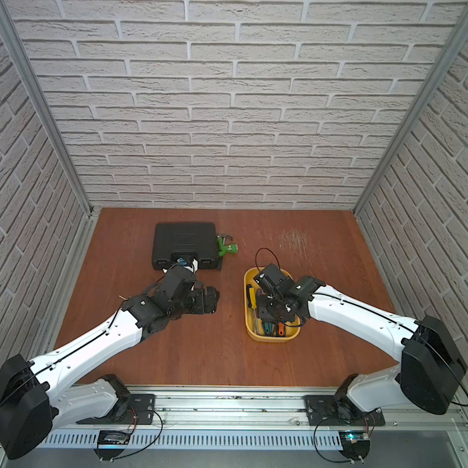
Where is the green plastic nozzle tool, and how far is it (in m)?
(223, 249), 1.066 m
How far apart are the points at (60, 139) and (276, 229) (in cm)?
87.9
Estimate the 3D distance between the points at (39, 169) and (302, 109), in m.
0.878
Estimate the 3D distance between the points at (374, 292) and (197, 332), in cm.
63.5
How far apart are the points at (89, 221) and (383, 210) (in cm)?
120.8
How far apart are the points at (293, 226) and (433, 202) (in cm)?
46.5
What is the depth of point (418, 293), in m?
0.907
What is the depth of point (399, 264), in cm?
100.0
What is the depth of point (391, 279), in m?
1.043
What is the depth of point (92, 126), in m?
0.973
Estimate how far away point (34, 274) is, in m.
0.897
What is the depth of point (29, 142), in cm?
86.1
